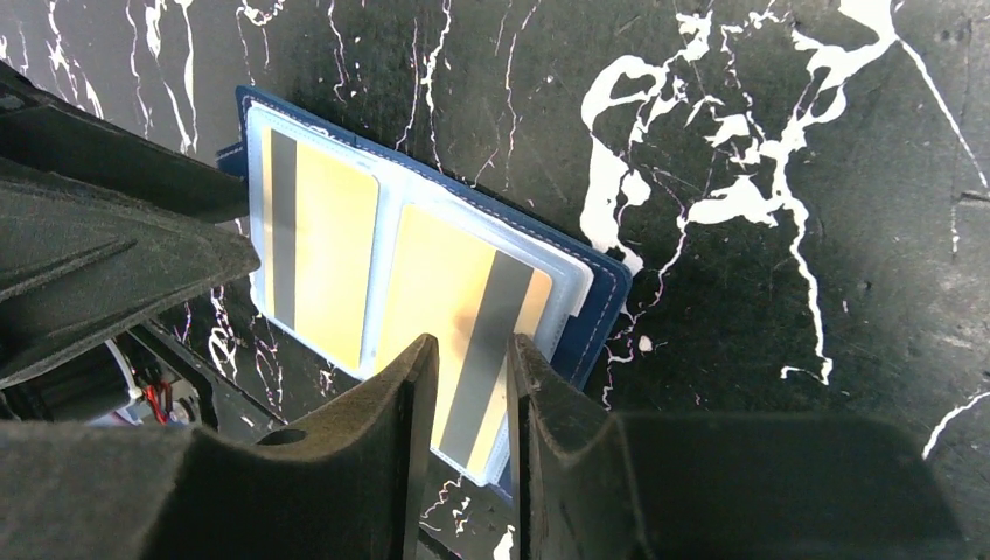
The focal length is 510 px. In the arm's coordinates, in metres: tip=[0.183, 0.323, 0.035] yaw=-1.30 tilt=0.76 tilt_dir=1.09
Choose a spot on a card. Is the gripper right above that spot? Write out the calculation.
Card: at (318, 191)
Going straight down, the gripper lands at: (493, 328)
Offset right in the picture ≈ -0.072 m
Offset up in the picture ≈ 0.037 m
Picture right, in the arm's axes = (cos(yaw), sin(yaw)) = (cos(-1.30), sin(-1.30)) = (0.267, -0.964)
Picture up, in the arm's axes = (-sin(yaw), cos(yaw)) = (0.964, 0.267)
Move = offset right · picture right + offset up · picture up = -0.072 · (0.267, -0.964) + 0.037 · (0.964, 0.267) = (0.016, 0.079) m
Target = tip + move = (0.183, 0.323) + (0.016, 0.079) = (0.199, 0.402) m
Distance to move = √(0.016² + 0.079²) = 0.081 m
Lined up (within 0.02 m)? 0.081 ≥ 0.02, so no
